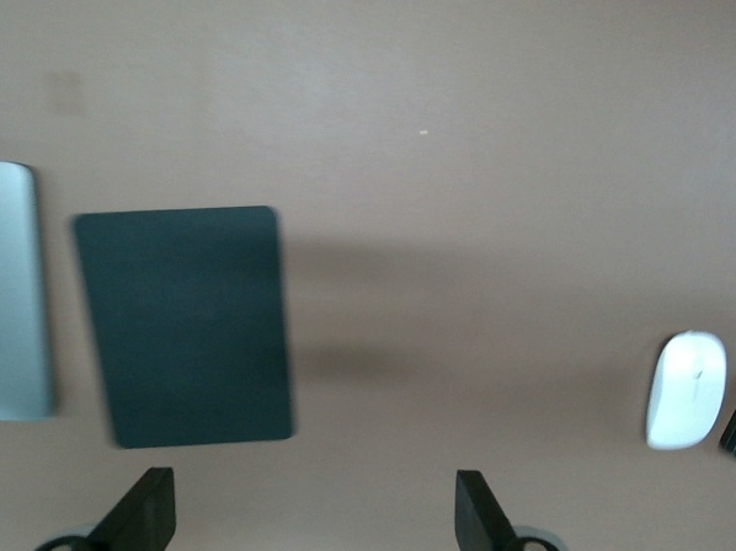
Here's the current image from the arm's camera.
[request] How far am I from the mouse, measured at the fingertips, in millimetres? Digits only.
[reply] 396
